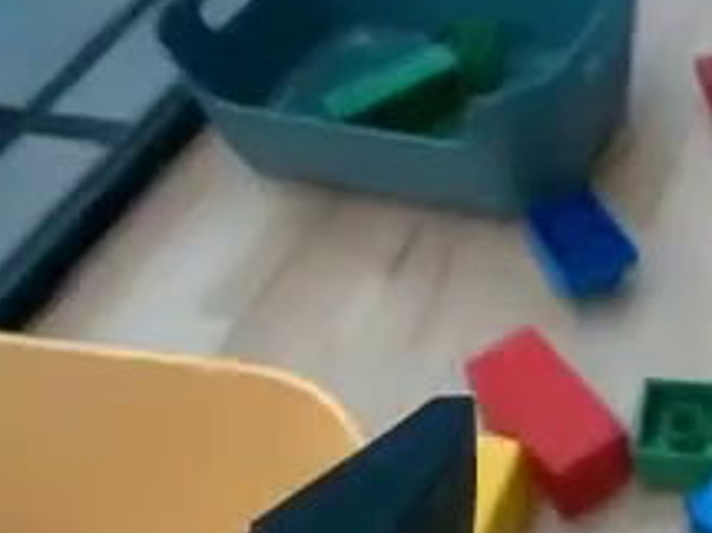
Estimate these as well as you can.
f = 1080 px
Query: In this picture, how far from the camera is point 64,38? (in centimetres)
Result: Point 64,38 sits about 269.7 centimetres away.
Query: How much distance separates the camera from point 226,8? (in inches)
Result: Maybe 21.5 inches.
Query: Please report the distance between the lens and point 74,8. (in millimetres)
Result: Close to 2806 millimetres.
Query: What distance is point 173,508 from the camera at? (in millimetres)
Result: The depth is 334 millimetres.
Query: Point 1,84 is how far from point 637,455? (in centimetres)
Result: Approximately 246.5 centimetres.
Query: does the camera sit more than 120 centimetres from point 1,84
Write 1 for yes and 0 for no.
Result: 1
